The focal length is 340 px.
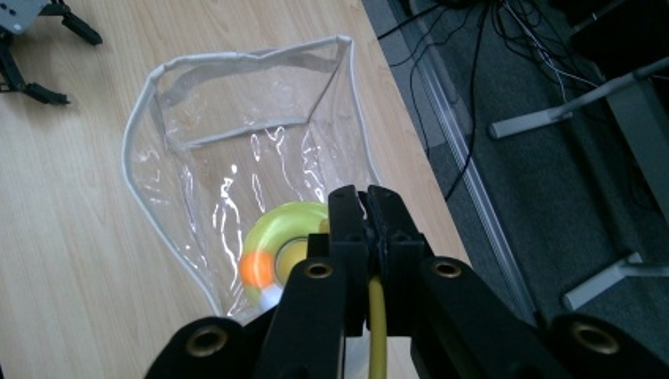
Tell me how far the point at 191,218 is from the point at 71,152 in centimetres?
16.4

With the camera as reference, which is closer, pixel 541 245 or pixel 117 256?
pixel 117 256

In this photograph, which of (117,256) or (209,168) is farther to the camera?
(209,168)

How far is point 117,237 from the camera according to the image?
0.416 meters

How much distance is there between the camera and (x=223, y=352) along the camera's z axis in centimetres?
5.3

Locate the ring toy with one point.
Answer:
(281, 240)

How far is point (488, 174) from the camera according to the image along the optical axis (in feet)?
4.723

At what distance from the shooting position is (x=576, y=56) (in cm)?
177.2

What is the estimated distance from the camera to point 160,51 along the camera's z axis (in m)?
0.481

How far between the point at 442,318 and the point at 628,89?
172.0cm

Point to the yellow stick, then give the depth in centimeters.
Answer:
[377,324], 7.2 centimeters

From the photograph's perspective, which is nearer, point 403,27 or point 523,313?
point 523,313

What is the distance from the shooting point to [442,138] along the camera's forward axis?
1.410 meters

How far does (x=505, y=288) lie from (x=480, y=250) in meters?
0.180

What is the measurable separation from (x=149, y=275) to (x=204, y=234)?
0.260 ft

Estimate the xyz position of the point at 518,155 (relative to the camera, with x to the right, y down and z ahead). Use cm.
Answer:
(81.7, -14.9, 151.3)

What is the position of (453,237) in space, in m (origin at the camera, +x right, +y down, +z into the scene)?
(0.195, 0.079, 0.559)

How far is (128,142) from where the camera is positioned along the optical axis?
255 mm

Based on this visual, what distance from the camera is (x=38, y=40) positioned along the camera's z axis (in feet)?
1.435
